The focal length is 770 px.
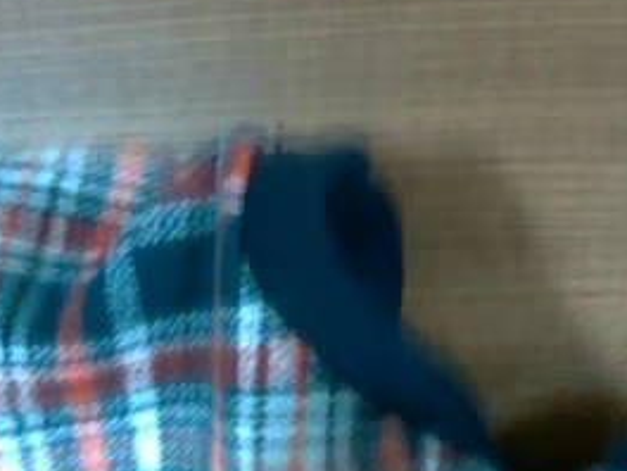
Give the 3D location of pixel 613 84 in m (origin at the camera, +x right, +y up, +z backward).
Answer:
(0.065, 0.033, -0.161)

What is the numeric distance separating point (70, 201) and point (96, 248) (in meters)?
0.01

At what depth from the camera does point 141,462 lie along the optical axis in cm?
18.0

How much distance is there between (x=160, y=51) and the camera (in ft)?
0.62

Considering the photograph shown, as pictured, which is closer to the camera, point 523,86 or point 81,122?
point 523,86

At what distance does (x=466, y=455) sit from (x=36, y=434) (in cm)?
10.2

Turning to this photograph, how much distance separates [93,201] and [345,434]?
0.270 ft

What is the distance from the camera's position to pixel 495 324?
164 mm

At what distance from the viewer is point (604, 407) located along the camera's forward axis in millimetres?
157

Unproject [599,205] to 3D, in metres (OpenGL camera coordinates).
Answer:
(0.062, 0.006, -0.160)

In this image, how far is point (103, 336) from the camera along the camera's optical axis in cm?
18.5

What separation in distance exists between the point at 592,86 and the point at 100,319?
12.3cm

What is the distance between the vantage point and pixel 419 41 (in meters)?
0.17

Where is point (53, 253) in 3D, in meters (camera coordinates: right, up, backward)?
(-0.061, -0.004, -0.191)

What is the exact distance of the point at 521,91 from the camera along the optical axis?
16.6 centimetres

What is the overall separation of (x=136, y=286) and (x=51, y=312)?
2.4cm

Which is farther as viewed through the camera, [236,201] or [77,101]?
[77,101]

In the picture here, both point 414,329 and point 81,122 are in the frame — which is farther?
point 81,122

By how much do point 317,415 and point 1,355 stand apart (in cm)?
8.2

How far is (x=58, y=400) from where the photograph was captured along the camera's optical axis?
0.616 ft

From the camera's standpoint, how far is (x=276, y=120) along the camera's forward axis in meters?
0.18
